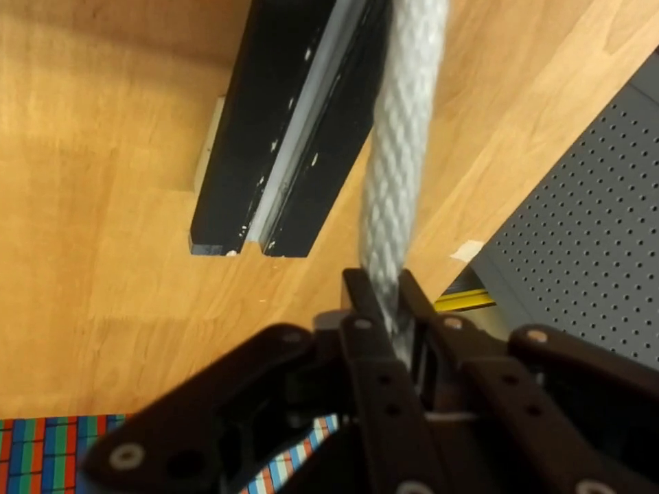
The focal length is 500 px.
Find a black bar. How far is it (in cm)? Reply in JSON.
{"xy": [285, 25], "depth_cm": 18.7}
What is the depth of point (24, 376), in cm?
39.8
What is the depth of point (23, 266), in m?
0.317
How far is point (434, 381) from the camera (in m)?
0.128
